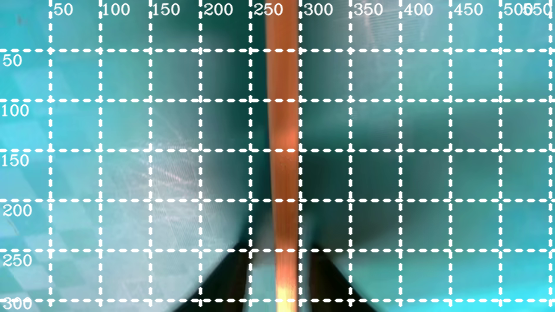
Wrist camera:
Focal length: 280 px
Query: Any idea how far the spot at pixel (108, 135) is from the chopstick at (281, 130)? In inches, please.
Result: 2.0 inches.
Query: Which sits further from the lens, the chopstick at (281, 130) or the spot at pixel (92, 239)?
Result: The spot at pixel (92, 239).
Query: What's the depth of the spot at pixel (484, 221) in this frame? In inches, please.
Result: 3.6 inches.
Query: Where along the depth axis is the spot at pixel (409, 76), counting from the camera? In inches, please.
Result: 2.9 inches.
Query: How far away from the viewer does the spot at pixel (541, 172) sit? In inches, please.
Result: 3.4 inches.
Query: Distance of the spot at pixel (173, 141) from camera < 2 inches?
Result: Nope.
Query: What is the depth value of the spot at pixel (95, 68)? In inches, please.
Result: 2.9 inches.
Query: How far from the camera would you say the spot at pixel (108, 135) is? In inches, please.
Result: 3.2 inches.
